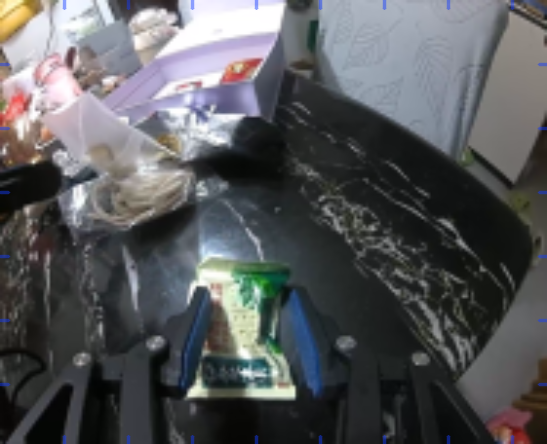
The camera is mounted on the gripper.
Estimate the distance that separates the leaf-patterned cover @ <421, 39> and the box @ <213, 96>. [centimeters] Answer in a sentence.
Going straight from the leaf-patterned cover @ <421, 39> to the box @ <213, 96> covers 41.4 centimetres.

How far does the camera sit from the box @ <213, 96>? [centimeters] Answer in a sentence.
Judging by eye, the box @ <213, 96> is 19.1 centimetres from the camera.

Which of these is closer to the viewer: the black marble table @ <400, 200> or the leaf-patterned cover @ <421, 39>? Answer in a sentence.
Looking at the black marble table @ <400, 200> and the leaf-patterned cover @ <421, 39>, what sits nearer the lens is the black marble table.

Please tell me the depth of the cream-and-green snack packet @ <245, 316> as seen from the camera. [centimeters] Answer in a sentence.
Seen from the camera, the cream-and-green snack packet @ <245, 316> lies at a depth of 10.8 centimetres.

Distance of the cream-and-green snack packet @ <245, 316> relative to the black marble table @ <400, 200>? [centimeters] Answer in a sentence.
The vector from the black marble table @ <400, 200> to the cream-and-green snack packet @ <245, 316> has a length of 12.7 centimetres.

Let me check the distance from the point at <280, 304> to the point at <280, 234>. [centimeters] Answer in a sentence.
The actual distance between the point at <280, 304> and the point at <280, 234> is close to 4.6 centimetres.

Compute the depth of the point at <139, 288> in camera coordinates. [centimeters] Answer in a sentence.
The z-distance from the camera to the point at <139, 288> is 14.6 centimetres.

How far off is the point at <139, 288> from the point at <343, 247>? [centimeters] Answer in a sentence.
The direct distance between the point at <343, 247> and the point at <139, 288> works out to 13.1 centimetres.

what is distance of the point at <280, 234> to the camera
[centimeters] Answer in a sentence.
From the viewpoint of this photo, the point at <280, 234> is 15.8 centimetres away.

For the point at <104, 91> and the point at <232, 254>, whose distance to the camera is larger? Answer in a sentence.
Of the point at <104, 91> and the point at <232, 254>, the one sitting further away is the point at <104, 91>.

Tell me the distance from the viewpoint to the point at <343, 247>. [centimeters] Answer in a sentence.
The point at <343, 247> appears at a camera distance of 14.6 centimetres.

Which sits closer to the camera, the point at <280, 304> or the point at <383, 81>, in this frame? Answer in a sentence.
Of the point at <280, 304> and the point at <383, 81>, the shallower in depth is the point at <280, 304>.

